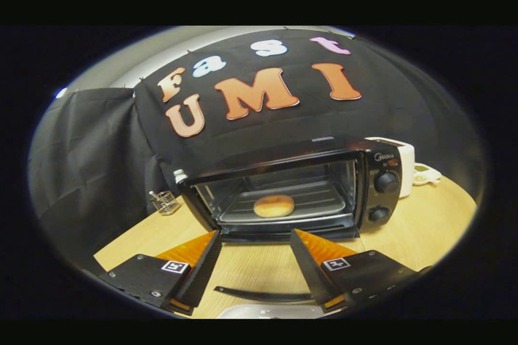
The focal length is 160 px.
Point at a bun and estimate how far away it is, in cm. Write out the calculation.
Location: (274, 205)
Edges: (253, 208), (294, 204)
Size in the image = sqrt((294 - 253)^2 + (208 - 204)^2) = 41 px
Actual size: about 7.4 cm
Depth = focal length * actual size / size in the image = 160 * 7.4 / 41 = 28.9 cm
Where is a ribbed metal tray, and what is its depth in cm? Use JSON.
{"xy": [318, 199], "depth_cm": 29.2}
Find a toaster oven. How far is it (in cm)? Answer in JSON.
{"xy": [289, 191], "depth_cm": 36.4}
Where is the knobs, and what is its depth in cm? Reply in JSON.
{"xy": [386, 182], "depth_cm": 15.9}
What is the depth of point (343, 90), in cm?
62.0
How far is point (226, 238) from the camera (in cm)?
30.7
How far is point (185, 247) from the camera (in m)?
0.104
